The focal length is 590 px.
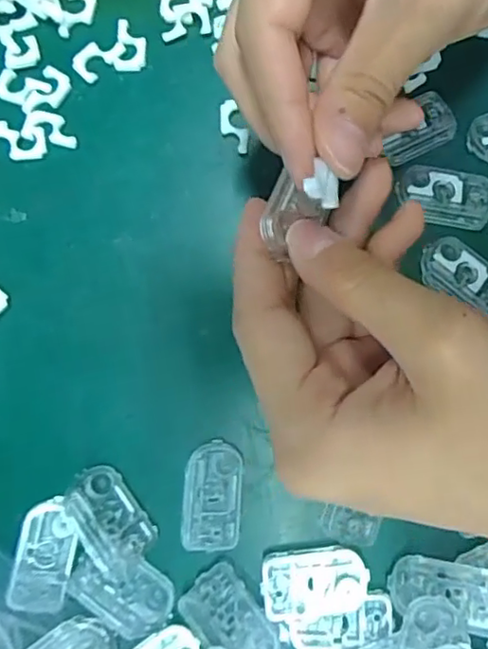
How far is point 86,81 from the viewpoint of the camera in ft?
0.791

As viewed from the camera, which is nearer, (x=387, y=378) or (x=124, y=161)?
(x=387, y=378)

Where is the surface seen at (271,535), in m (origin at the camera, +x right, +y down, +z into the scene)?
(0.011, 0.078, 0.232)

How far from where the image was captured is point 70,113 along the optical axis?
241 millimetres

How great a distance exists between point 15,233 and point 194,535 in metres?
0.134

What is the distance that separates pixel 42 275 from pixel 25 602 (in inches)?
4.57

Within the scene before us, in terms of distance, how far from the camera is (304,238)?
0.548ft

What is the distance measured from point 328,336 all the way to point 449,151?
106 mm

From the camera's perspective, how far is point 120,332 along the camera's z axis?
240mm

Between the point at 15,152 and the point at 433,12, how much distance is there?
6.83 inches

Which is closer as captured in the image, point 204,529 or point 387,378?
point 387,378

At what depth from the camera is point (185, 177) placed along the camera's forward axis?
23.9 centimetres

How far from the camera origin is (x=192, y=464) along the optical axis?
228 mm

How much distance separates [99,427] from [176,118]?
0.126 meters

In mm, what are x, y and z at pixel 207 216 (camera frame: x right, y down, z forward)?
(-14, -44, 238)

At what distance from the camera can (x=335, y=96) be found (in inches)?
5.91

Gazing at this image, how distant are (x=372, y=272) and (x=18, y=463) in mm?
156

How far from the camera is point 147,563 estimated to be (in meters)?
0.227

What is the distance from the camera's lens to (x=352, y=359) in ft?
0.574

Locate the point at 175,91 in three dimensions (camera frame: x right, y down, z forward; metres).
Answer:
(-0.028, -0.097, 0.239)

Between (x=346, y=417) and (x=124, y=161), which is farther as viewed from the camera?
(x=124, y=161)
